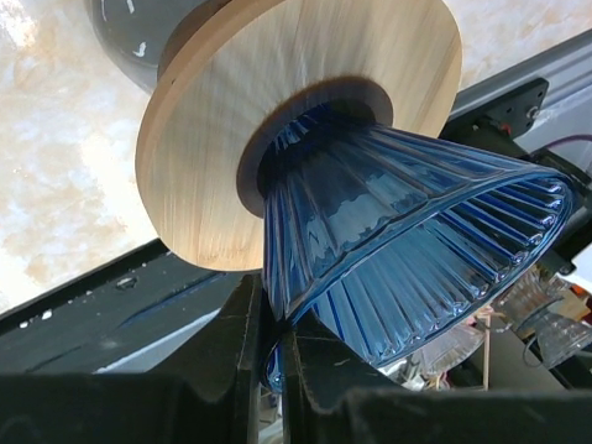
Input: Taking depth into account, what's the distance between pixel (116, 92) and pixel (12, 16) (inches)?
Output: 2.5 in
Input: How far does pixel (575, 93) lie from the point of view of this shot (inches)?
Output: 22.1 in
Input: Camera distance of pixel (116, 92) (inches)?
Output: 10.5 in
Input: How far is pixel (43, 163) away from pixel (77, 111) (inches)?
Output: 1.6 in
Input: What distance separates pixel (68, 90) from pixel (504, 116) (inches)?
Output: 16.3 in
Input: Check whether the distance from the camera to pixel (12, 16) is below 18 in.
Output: yes
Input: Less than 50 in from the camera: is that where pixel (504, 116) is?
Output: yes
